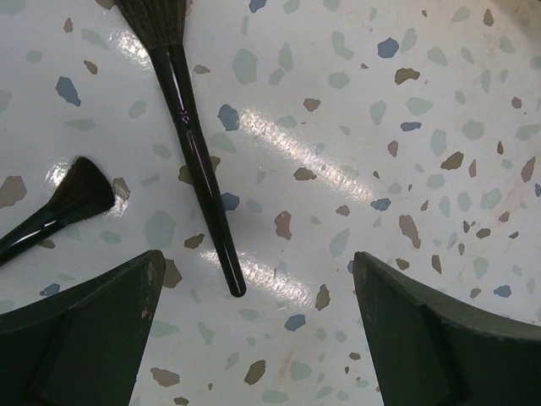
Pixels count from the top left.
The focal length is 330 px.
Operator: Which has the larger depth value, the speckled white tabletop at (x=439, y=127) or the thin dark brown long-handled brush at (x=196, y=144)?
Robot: speckled white tabletop
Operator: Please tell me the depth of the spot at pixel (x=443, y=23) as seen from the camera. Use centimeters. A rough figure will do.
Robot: 22
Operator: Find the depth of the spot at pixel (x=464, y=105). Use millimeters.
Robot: 237
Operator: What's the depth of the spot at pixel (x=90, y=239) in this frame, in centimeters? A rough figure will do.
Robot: 19
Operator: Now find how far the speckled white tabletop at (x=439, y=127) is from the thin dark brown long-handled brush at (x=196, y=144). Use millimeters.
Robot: 171
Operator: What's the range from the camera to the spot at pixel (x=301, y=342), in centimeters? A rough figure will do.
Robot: 24
